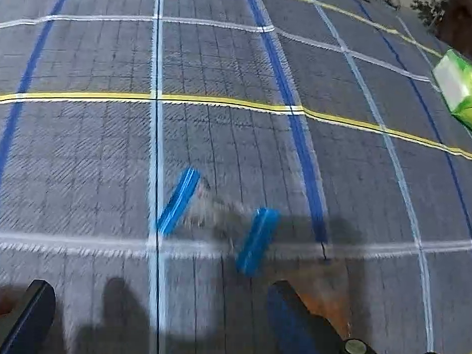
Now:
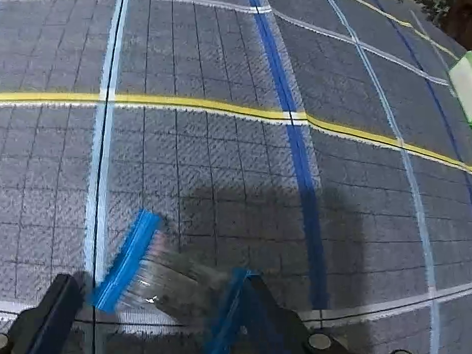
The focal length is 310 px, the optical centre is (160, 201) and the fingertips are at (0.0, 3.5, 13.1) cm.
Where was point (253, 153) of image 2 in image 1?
[265, 134]
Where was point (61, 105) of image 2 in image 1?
[122, 101]
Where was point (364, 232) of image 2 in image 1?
[355, 192]
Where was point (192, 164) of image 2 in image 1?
[222, 141]
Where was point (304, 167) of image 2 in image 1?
[302, 144]
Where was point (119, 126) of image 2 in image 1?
[168, 116]
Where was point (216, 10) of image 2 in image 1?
[231, 30]
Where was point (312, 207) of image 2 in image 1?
[310, 172]
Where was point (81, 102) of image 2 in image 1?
[137, 99]
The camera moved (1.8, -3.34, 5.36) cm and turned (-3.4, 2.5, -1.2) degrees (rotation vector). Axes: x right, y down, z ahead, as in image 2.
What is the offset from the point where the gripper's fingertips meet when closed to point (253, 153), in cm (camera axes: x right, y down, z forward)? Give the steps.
In image 1: (265, 134)
Lens distortion: too large to triangulate
Depth by eye ≈ 15.4 cm
Right of the camera ≈ 4.8 cm
Down from the camera ≈ -2.5 cm
From the fingertips = (right, down, depth) - fingertips = (4.8, -2.5, 15.4) - (0.0, 3.5, 13.1) = (4.8, -6.0, 2.3) cm
Would closing now pinch that exact spot? no
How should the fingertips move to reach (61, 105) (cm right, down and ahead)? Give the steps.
In image 1: (122, 101)
Lens distortion: too large to triangulate
Depth by eye ≈ 15.2 cm
Right of the camera ≈ -5.2 cm
Down from the camera ≈ -5.1 cm
From the fingertips = (right, down, depth) - fingertips = (-5.2, -5.1, 15.2) - (0.0, 3.5, 13.1) = (-5.2, -8.6, 2.1) cm
Would closing now pinch that exact spot? no
